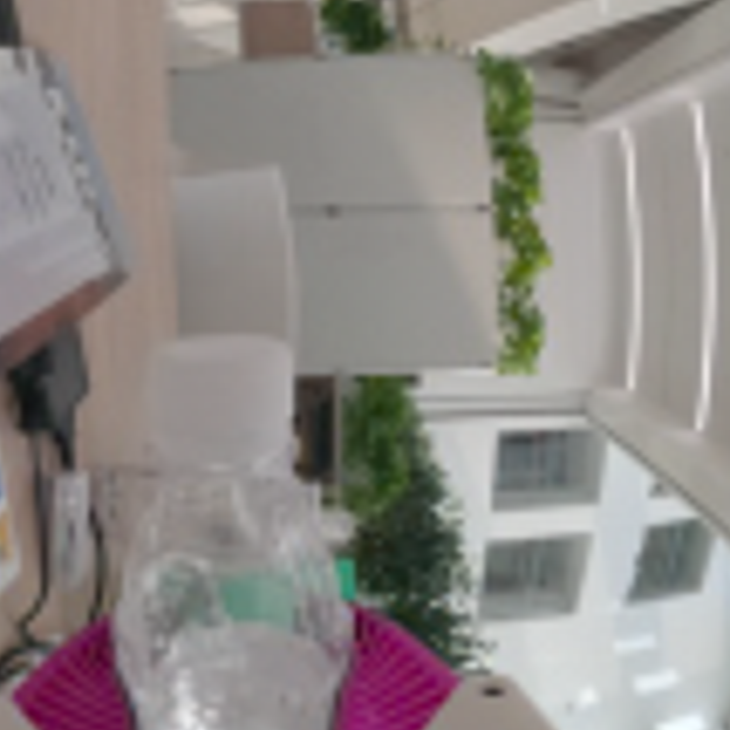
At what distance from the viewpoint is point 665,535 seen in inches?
243.42

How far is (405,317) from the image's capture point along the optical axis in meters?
2.740

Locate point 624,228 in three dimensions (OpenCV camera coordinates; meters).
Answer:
(3.365, -1.683, 6.909)

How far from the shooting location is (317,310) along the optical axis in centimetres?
270.7

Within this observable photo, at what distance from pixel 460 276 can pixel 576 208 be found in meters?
4.973

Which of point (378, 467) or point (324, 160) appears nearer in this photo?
point (324, 160)

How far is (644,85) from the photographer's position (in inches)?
214.24

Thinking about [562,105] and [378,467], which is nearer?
[378,467]

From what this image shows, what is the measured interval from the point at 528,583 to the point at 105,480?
22.237 ft

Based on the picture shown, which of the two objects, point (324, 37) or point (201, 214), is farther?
point (324, 37)

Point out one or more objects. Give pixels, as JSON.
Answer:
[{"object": "clear plastic water bottle", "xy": [235, 672]}]

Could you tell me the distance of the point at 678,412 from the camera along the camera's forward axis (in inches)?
231.05

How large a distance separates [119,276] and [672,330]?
6.708m

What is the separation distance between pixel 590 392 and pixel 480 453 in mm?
1711

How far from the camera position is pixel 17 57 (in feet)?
1.078

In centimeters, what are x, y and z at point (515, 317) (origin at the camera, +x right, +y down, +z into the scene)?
(75.6, -23.4, 290.4)

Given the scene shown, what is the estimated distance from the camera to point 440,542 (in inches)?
161.37

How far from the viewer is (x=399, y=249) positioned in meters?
2.687
